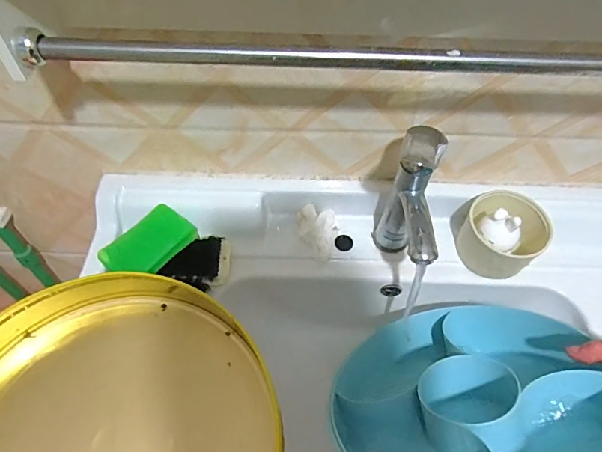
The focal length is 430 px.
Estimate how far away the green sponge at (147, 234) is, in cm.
53.2
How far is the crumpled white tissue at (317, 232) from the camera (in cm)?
58.0
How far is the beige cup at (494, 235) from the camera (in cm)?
54.4
